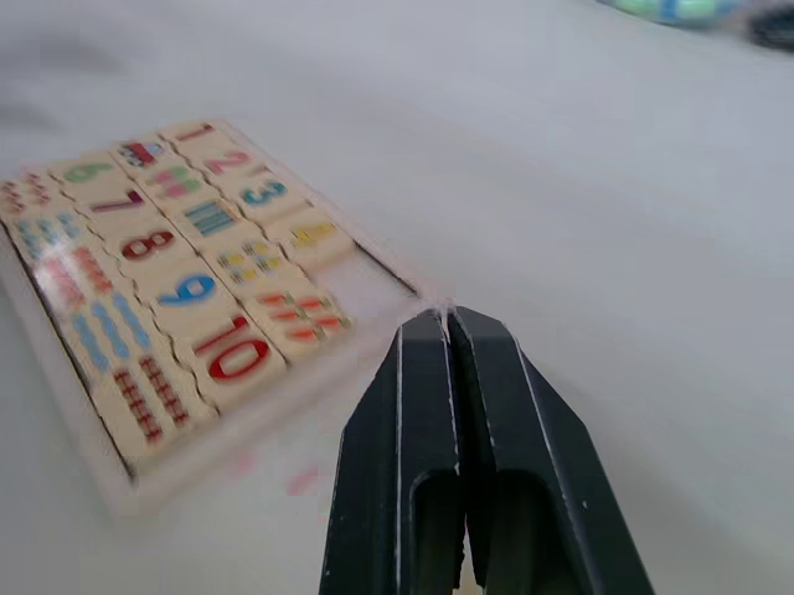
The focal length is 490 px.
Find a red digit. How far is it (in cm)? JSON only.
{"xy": [261, 353], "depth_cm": 16.6}
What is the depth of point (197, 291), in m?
0.186
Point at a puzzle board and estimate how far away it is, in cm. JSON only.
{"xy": [191, 290], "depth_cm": 18.6}
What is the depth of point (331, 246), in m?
0.208
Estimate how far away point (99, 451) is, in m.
0.145
